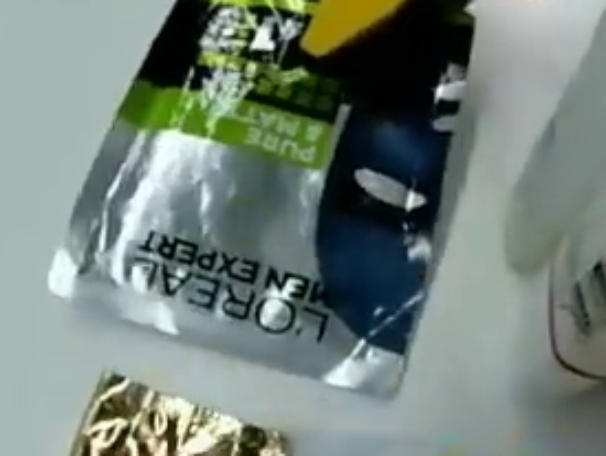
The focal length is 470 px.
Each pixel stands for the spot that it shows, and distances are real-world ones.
straight-line distance point (543, 446) to point (285, 45):
16.6 cm
point (353, 117) z-depth:
16.1 cm
camera distance difference the silver sachet at (256, 183) vs point (157, 410):
2.4 cm
point (417, 309) depth from viewpoint:
14.9 cm
lens-to-point (285, 45) distance:
16.5 cm
camera range to point (543, 446):
12.7 cm
3D dist point (417, 309) to the silver sachet at (256, 183):
6.6 cm
